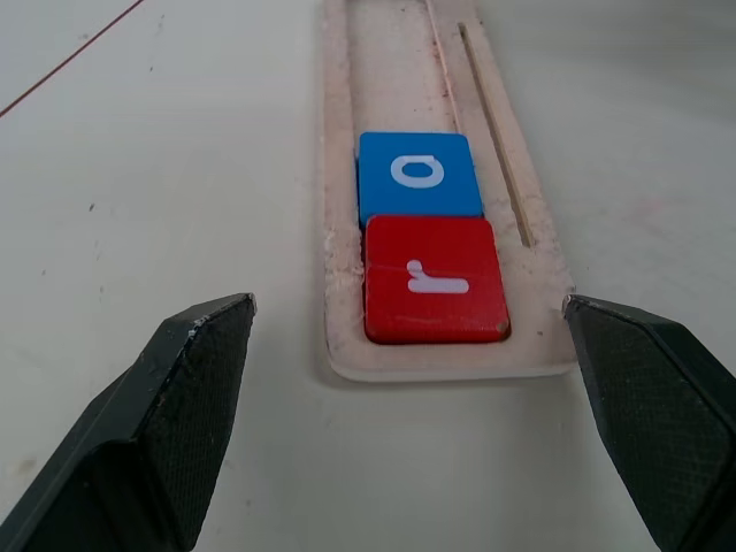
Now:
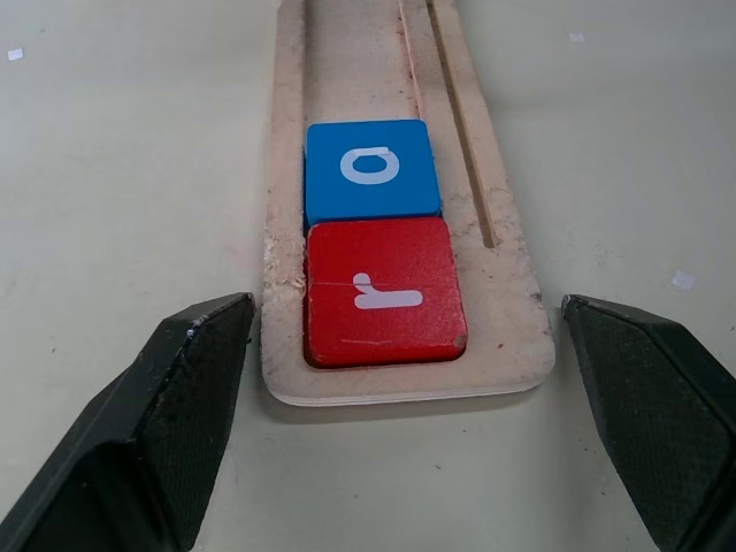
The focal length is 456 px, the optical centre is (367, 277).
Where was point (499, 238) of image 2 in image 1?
moved
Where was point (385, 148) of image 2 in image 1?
moved
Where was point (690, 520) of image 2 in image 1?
on the gripper
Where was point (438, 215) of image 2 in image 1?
moved
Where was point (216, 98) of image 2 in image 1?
[572, 65]
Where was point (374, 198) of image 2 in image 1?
moved
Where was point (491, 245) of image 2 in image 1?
moved
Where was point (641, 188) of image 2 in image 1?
out of view
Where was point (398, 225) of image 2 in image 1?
moved
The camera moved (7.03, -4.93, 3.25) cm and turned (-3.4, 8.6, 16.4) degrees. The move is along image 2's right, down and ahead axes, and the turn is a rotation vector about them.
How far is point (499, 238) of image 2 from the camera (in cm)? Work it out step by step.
Same point in image 1: it moved, so can't triangulate
Depth by eye ≈ 10.7 cm
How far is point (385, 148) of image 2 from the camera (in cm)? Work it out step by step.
Same point in image 1: it moved, so can't triangulate
Depth by eye ≈ 11.2 cm
